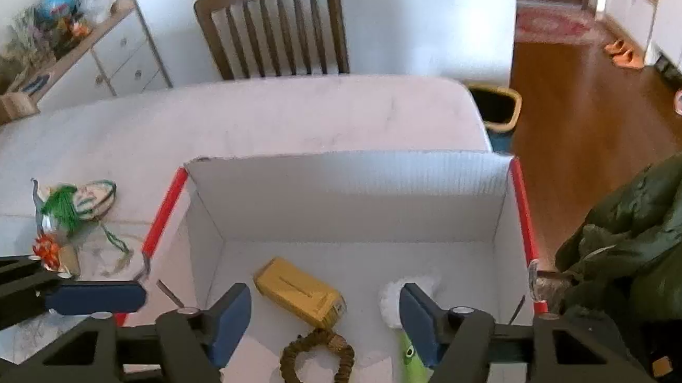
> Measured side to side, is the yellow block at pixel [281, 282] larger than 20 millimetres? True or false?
True
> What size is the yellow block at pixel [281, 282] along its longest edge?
78 millimetres
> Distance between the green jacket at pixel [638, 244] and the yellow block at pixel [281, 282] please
538 millimetres
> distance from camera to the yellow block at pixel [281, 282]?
321 millimetres
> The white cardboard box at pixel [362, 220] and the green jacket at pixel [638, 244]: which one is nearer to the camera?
The white cardboard box
